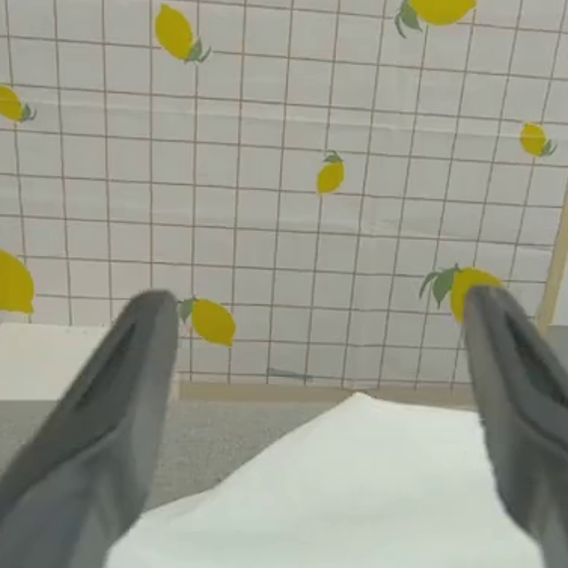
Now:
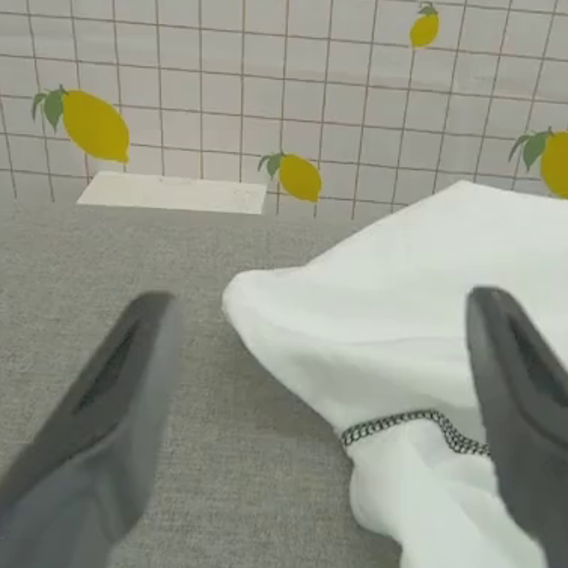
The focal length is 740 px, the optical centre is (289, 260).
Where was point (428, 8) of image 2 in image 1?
[333, 156]
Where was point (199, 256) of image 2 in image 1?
hidden
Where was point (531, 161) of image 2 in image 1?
[441, 297]
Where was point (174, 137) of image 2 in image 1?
[81, 287]
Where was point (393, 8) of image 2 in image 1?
[299, 157]
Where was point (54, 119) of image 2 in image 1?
out of view
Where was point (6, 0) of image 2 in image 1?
out of view
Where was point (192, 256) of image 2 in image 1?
hidden
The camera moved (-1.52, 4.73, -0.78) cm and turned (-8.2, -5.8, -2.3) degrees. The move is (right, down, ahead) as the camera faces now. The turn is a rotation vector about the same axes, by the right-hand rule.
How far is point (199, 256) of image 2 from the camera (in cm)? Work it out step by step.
Match in image 1: hidden, so can't triangulate
Depth by eye ≈ 37.0 cm
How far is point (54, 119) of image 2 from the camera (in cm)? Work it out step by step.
Match in image 1: out of view, so can't triangulate
Depth by eye ≈ 92.2 cm
